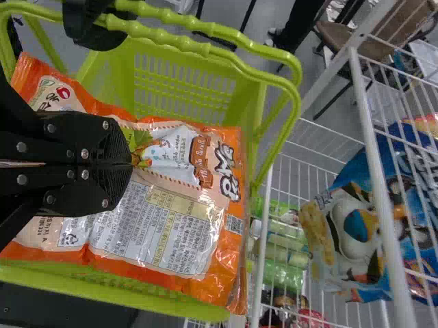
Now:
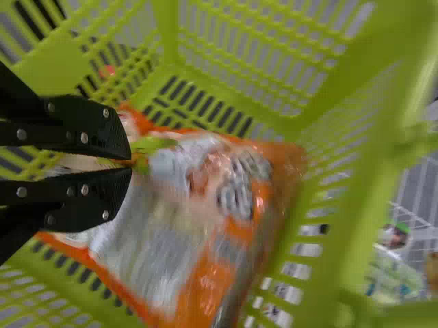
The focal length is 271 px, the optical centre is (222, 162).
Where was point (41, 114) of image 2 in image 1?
on the gripper
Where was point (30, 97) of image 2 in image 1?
on the gripper
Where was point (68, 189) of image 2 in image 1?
on the gripper
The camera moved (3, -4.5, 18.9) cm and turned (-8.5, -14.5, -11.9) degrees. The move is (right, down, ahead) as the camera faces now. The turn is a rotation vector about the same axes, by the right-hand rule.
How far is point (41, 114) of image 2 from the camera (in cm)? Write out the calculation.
Match in image 1: it moves with the camera, so can't triangulate
Estimated depth ≈ 10.7 cm
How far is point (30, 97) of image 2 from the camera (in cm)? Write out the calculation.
Match in image 1: it moves with the camera, so can't triangulate
Estimated depth ≈ 10.1 cm
